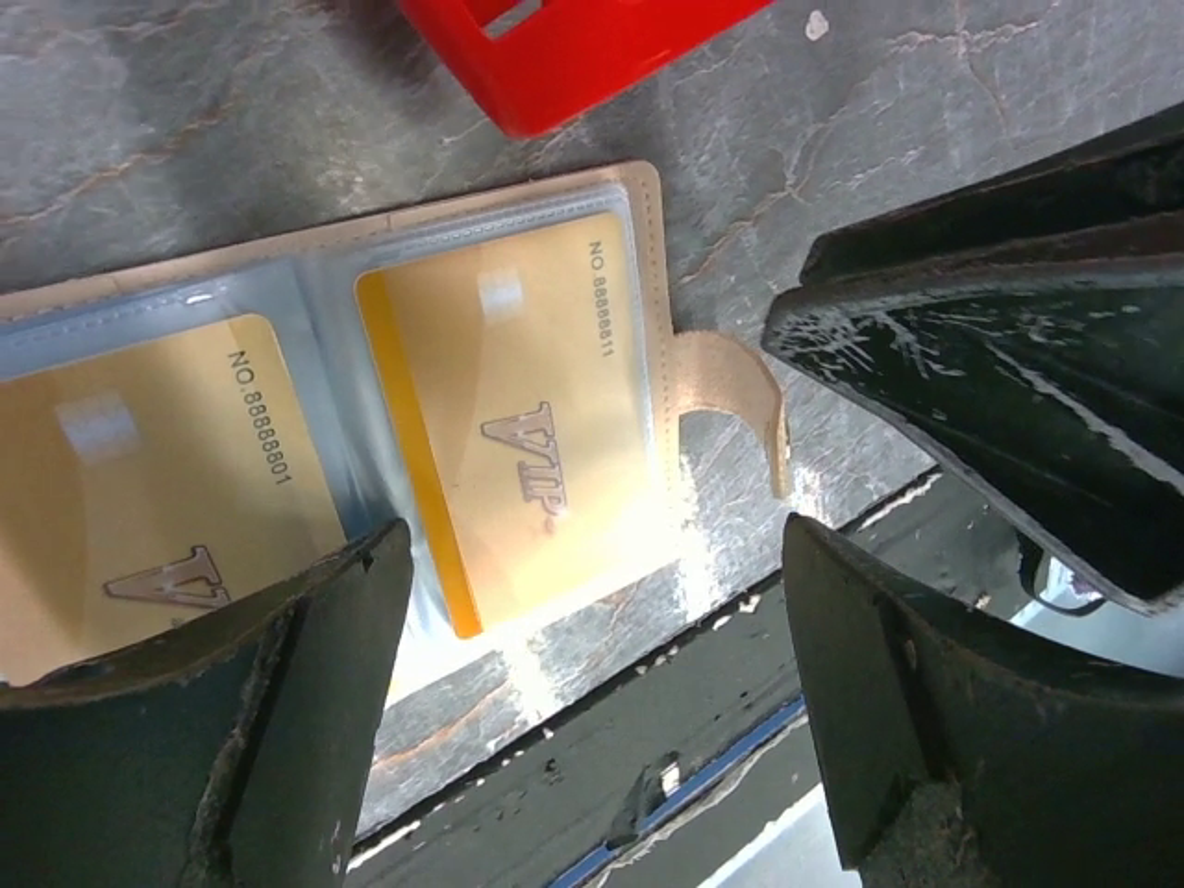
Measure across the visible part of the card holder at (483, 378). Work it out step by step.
Actual size: about 15.2 cm
Edges: (23, 509), (757, 356)
Apparent size = sqrt((757 - 23)^2 + (509 - 356)^2) = 750 px
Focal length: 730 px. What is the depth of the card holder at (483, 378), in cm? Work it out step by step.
Depth = focal length * actual size / apparent size = 730 * 15.2 / 750 = 14.8 cm
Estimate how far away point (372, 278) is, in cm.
13.2
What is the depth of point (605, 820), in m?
0.227
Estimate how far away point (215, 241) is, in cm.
11.7
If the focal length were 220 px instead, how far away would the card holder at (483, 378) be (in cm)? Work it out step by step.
Depth = focal length * actual size / apparent size = 220 * 15.2 / 750 = 4.5 cm
